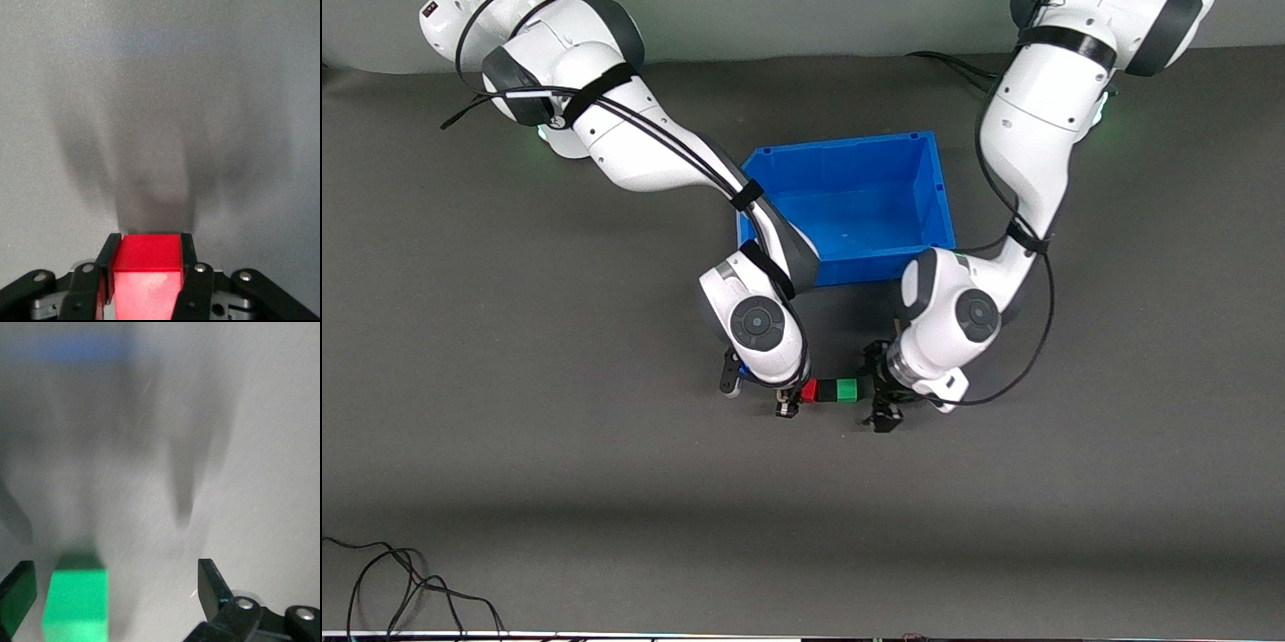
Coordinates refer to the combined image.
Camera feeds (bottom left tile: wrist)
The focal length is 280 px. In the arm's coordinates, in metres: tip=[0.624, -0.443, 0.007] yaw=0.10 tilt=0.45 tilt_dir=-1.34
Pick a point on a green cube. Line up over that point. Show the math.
Green cube: at (77, 599)
Where the gripper would land: (117, 564)
Gap right in the picture ~ -0.022 m
Gap up in the picture ~ 0.004 m
Picture right, in the arm's axes = (cos(yaw), sin(yaw)) = (cos(0.10), sin(0.10)) = (0.995, 0.100)
Picture up, in the arm's axes = (-sin(yaw), cos(yaw)) = (-0.100, 0.995)
Move = gap right * picture right + gap up * picture up = -0.022 * (0.995, 0.100) + 0.004 * (-0.100, 0.995) = (-0.022, 0.002) m
New position = tip + move = (0.624, -0.443) + (-0.022, 0.002) = (0.602, -0.441) m
Distance to move = sqrt((-0.022)**2 + 0.002**2) = 0.022 m
Lined up before moving (within 0.02 m)? 0.022 >= 0.02, so no
